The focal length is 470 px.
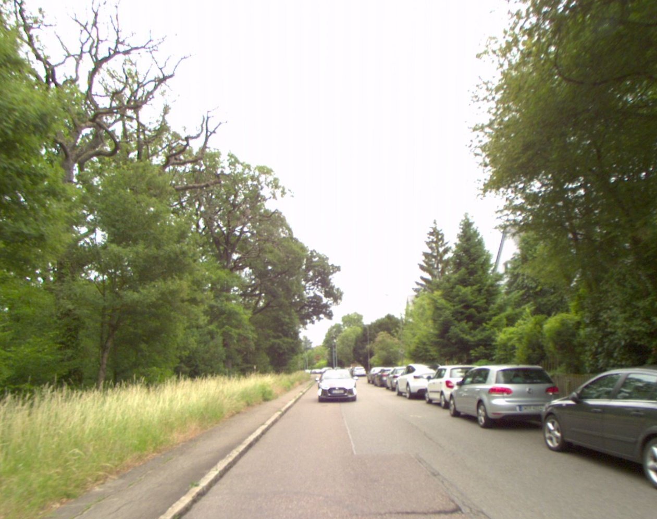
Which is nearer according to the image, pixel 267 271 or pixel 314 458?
pixel 314 458

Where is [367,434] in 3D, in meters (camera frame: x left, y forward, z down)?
(-0.93, 10.52, 4.04)

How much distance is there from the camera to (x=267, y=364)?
164ft

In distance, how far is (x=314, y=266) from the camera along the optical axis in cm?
6330

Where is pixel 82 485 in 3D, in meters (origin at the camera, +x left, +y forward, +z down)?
(3.03, 5.35, 2.73)

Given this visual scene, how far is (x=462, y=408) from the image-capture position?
1197 centimetres

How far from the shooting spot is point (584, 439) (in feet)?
21.3

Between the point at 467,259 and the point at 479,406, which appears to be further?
the point at 467,259

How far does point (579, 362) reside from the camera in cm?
1392

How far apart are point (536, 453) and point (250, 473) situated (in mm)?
5032

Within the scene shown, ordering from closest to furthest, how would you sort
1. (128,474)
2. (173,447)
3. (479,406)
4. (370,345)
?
1. (128,474)
2. (173,447)
3. (479,406)
4. (370,345)

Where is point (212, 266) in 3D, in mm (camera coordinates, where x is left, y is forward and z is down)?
(8933, 37504, 599)

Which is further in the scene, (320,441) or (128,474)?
(320,441)

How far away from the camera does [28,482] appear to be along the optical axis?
17.0 feet

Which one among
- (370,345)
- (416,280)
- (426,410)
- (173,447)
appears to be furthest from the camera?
(370,345)

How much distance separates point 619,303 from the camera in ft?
35.0

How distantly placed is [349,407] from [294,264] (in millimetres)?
26767

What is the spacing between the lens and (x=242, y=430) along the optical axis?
11418 mm

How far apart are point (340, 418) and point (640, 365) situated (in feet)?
26.5

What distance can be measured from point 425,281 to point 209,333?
2779 cm

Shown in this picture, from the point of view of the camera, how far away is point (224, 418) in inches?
515

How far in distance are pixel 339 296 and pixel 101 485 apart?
195 feet

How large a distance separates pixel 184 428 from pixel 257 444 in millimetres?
1730
